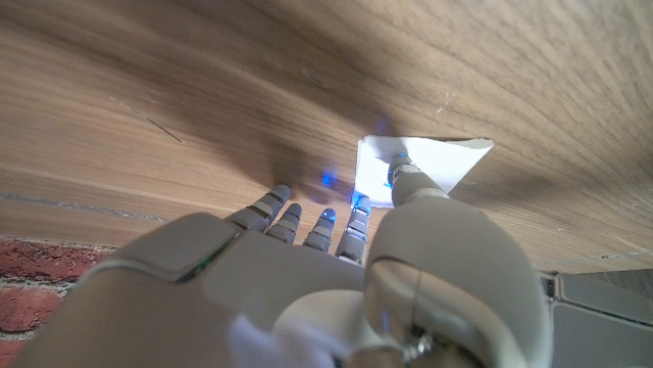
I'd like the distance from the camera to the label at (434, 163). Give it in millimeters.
135 mm
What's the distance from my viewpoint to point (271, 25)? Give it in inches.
3.4 in
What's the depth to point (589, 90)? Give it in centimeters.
10.7 cm
